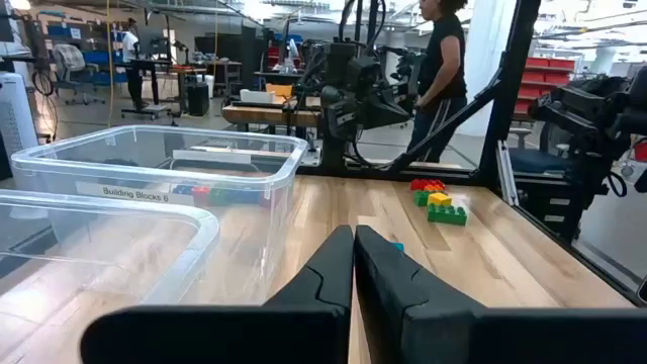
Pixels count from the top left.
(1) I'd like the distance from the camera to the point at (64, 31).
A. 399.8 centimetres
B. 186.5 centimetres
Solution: A
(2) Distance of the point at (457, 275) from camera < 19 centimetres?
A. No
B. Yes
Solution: A
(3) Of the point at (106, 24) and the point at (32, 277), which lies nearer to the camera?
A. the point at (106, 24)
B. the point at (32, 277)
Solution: B
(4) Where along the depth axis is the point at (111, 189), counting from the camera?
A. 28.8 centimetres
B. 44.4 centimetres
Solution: A
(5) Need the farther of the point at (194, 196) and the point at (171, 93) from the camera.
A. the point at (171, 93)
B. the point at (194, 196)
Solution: A
